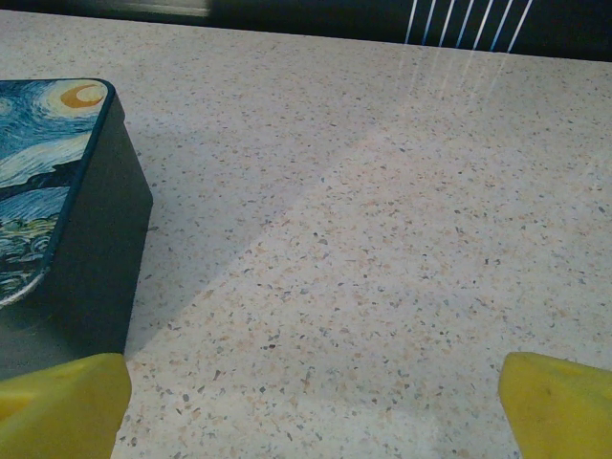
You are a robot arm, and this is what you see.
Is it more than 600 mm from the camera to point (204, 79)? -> no
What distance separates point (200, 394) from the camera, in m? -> 0.163 m
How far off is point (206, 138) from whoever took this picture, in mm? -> 279 mm
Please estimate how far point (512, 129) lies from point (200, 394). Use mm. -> 298 mm
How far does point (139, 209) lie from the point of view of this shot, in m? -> 0.207 m
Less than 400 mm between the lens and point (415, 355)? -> yes
